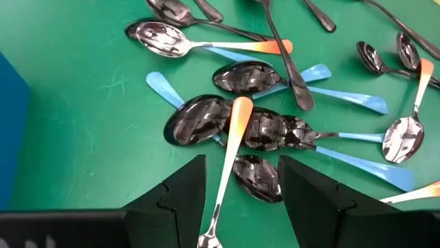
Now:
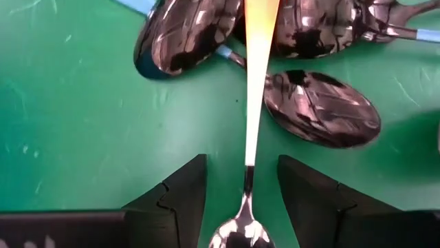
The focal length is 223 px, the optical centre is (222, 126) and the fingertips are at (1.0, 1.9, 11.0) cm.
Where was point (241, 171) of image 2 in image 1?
[213, 206]
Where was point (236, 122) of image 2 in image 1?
[215, 177]
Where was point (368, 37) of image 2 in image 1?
[291, 145]
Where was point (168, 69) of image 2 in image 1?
[180, 140]
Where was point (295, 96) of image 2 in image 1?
[249, 169]
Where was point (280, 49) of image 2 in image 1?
[247, 142]
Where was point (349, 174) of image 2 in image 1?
[270, 224]
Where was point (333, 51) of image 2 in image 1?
[275, 148]
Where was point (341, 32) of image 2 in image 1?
[279, 139]
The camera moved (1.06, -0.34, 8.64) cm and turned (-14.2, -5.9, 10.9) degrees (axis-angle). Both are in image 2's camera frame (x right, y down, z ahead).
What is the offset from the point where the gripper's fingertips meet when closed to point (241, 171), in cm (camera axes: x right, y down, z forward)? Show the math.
Same point in image 1: (213, 206)
Lens distortion: small
Without the rotation = (213, 206) rotated by (14.2, 5.9, -10.9) degrees = (245, 146)
Disparity in y = 146 - 171 = -25 px
Pixels from centre = 146 - 126 = 20 px
Depth = (focal length * move down - pixels from centre * move ahead) / disparity = (223 * (-0.34) - 20 * 8.64) / (-25) = (-75.82 - 172.8) / (-25) = -248.62 / (-25) = 9.9 cm
Right of the camera = (x - centre x) * depth / focal length = (241 - 222) * 9.9 / 223 = 0.8 cm
Down from the camera = (y - centre y) * depth / focal length = (171 - 126) * 9.9 / 223 = 2.0 cm
From the fingertips = (right, down, depth) - fingertips = (0.8, 2.0, 9.9) - (1.0, 1.9, 11.0) = (-0.2, 0.1, -1.1) cm
Would closing now pinch that exact spot? yes
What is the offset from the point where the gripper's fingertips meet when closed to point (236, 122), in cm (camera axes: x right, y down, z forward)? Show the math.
Same point in image 1: (215, 177)
Lens distortion: small
Without the rotation = (215, 177) rotated by (14.2, 5.9, -10.9) degrees = (242, 119)
Disparity in x = 242 - 236 = 6 px, too small to triangulate
Estimated depth ~ 11.1 cm
Right of the camera = (x - centre x) * depth / focal length = (236 - 222) * 11.1 / 223 = 0.7 cm
Down from the camera = (y - centre y) * depth / focal length = (122 - 126) * 11.1 / 223 = -0.2 cm
From the fingertips = (right, down, depth) - fingertips = (0.7, -0.2, 11.1) - (1.0, 1.9, 11.0) = (-0.3, -2.1, 0.1) cm
Would closing now pinch that exact spot? no
